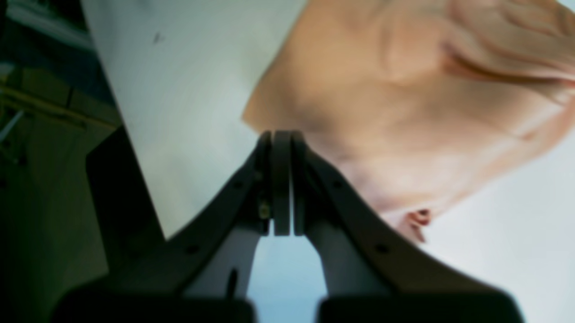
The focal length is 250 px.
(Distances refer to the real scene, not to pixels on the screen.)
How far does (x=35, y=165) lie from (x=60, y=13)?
1.724m

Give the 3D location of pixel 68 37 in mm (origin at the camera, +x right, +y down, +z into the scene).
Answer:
(-612, -347, 675)

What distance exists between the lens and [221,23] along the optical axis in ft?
0.911

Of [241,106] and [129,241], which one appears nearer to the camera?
[241,106]

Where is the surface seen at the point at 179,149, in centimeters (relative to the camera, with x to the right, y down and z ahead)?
(-12.3, -1.4, 28.0)

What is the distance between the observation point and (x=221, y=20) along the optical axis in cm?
27.8

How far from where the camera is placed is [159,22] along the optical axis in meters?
0.312

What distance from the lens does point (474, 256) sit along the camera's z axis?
6.69 inches

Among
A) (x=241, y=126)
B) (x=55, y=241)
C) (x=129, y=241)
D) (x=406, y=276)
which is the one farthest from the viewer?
(x=55, y=241)

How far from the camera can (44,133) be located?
1.767 meters

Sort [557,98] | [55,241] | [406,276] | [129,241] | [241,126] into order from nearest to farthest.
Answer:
[406,276] → [557,98] → [241,126] → [129,241] → [55,241]

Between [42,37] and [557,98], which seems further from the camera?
[42,37]

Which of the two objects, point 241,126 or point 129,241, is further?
point 129,241

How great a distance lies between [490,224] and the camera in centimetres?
16.8

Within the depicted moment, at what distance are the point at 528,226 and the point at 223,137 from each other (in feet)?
0.856

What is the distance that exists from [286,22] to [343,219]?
0.793ft

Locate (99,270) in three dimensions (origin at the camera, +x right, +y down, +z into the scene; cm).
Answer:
(-105.2, 60.8, 136.0)

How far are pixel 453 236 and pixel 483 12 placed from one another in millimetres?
156

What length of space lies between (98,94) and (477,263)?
1117 mm

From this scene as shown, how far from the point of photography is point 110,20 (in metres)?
0.349

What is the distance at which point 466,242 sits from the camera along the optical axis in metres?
0.172

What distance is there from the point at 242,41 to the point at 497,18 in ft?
0.720

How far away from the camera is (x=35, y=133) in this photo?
181.3 cm
